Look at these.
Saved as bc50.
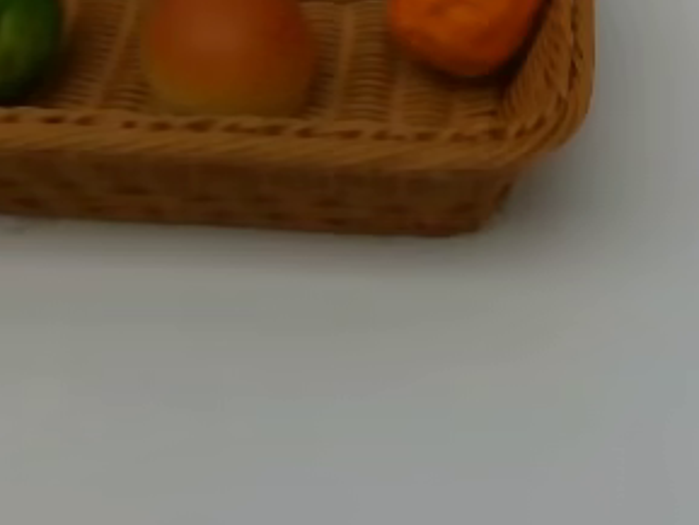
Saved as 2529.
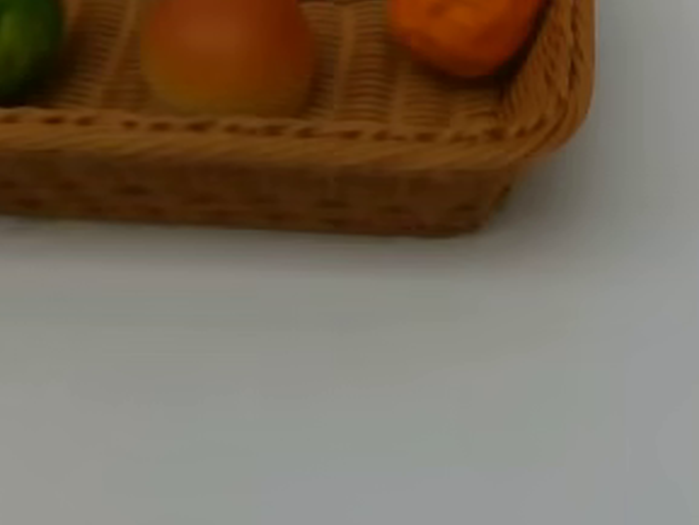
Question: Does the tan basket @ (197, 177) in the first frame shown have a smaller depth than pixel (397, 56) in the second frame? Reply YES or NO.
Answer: YES.

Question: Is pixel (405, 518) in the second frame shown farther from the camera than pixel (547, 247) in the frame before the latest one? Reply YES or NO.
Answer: NO.

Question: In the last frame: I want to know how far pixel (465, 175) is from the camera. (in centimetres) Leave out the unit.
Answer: 50.4

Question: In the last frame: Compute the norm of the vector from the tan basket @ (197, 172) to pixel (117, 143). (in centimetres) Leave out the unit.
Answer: 3.3

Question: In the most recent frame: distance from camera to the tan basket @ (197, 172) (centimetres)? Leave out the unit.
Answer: 52.7

